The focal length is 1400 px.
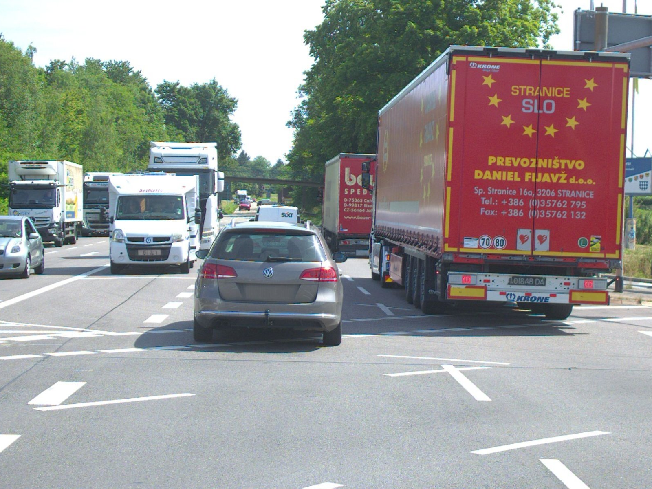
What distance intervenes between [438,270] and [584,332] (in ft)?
10.6

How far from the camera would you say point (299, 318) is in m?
15.3

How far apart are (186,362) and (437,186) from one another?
8621 millimetres

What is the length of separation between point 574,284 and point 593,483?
457 inches

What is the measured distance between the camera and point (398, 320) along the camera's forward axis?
2065 centimetres

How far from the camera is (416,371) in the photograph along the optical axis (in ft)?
46.2

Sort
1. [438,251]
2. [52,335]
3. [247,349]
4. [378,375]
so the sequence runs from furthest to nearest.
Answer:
[438,251], [52,335], [247,349], [378,375]

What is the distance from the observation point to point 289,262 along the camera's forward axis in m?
15.4

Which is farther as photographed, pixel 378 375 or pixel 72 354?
pixel 72 354

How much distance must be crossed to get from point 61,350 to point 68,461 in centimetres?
657

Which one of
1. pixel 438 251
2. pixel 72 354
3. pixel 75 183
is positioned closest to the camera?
pixel 72 354

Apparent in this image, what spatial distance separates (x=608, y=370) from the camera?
14.9 metres

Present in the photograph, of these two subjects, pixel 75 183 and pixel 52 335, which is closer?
pixel 52 335

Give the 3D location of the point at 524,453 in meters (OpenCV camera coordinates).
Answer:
(1.31, 1.38, 9.27)

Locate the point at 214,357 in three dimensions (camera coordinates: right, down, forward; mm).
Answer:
(-1185, 1200, 14855)

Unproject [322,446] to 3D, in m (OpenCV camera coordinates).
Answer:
(-0.03, 1.34, 9.34)

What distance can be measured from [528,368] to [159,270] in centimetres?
2073

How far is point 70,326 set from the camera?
18144 millimetres

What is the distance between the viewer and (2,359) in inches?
555

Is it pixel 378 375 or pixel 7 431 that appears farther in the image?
pixel 378 375

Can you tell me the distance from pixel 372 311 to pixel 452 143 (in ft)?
14.0

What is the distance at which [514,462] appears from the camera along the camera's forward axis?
8.98 metres

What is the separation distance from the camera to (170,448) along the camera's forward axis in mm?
9246
